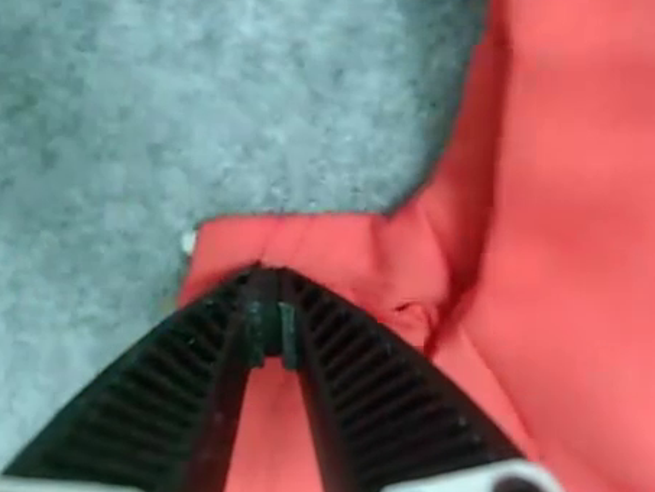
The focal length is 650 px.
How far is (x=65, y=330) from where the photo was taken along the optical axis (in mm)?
138

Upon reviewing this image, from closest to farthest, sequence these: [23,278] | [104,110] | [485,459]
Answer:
[485,459]
[104,110]
[23,278]

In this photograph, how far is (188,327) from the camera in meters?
0.11

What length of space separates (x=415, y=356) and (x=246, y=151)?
4.5 cm

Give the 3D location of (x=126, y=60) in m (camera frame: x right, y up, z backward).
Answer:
(-0.033, 0.030, -0.105)

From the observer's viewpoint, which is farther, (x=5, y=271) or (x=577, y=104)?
(x=5, y=271)

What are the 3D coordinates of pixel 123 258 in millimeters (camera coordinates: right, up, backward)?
(-40, -2, -128)

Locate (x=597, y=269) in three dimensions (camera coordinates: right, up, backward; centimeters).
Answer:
(5.0, -0.4, -12.2)

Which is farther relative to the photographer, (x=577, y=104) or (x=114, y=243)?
(x=114, y=243)

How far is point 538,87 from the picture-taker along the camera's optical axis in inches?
4.09

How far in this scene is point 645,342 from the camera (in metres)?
0.13

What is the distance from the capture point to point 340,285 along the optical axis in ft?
0.41

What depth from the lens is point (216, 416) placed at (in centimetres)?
10.0

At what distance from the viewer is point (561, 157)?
0.361ft

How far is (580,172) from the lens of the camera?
112mm

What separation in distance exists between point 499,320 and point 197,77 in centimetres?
7.2

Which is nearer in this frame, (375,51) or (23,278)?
(375,51)

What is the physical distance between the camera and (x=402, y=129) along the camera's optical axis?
0.366 feet

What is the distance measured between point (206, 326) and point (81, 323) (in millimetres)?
39

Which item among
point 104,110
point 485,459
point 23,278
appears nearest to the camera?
point 485,459

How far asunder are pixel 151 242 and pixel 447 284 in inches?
2.24

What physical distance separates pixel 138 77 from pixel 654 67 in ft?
0.27
